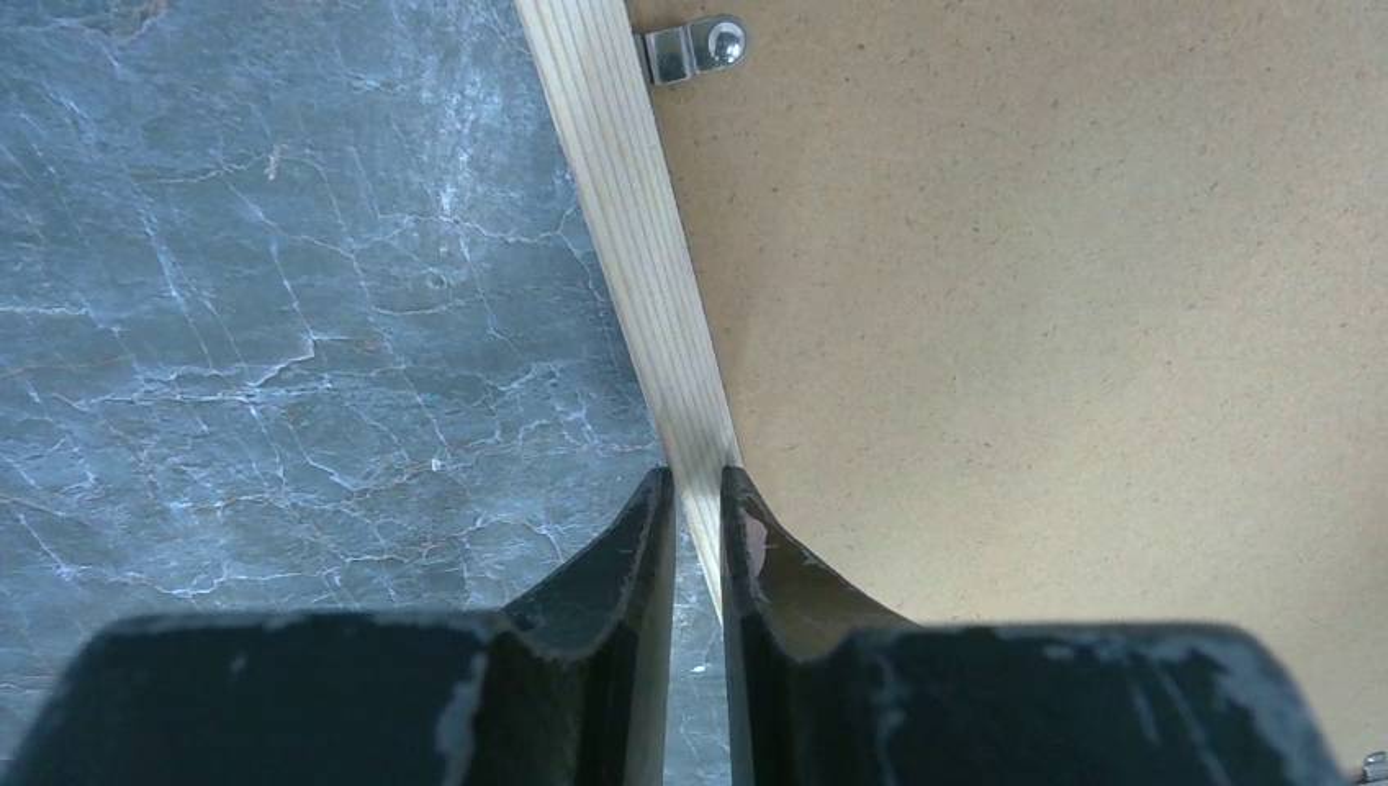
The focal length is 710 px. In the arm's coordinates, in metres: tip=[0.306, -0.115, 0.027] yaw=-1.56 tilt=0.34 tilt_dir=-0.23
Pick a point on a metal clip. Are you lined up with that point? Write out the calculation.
Metal clip: pixel (701, 48)
Going straight down, the gripper lands at: (689, 432)
Error right in the image ≈ 0.003 m
Error up in the image ≈ 0.082 m
Image right, in the arm's axes = (cos(yaw), sin(yaw)) = (cos(-1.56), sin(-1.56)) = (0.011, -1.000)
Image up, in the arm's axes = (-sin(yaw), cos(yaw)) = (1.000, 0.011)
Move = error right × image right + error up × image up = 0.003 × (0.011, -1.000) + 0.082 × (1.000, 0.011) = (0.082, -0.002) m
Target = tip + move = (0.306, -0.115) + (0.082, -0.002) = (0.388, -0.117) m
Length of the move = √(0.082² + (-0.002)²) = 0.082 m
Lined up (within 0.02 m)? 0.082 ≥ 0.02, so no
